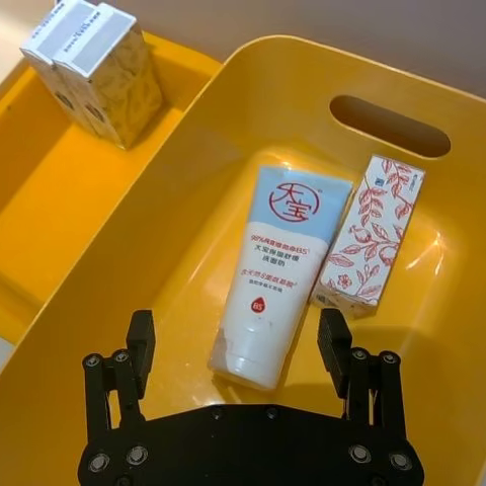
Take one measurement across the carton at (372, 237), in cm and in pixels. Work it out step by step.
Real size ≈ 3.7 cm
Edges: (342, 225), (399, 248)
Size in pixels = √((399 − 342)² + (248 − 225)²) = 61 px
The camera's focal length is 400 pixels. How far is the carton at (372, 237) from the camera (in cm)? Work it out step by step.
Depth = focal length × real size / size in pixels = 400 × 3.7 / 61 = 24.3 cm
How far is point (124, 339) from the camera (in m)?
0.288
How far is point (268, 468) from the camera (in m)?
0.103
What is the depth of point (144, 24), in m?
0.329
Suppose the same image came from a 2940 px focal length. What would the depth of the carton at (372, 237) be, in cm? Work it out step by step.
Depth = focal length × real size / size in pixels = 2940 × 3.7 / 61 = 178.3 cm
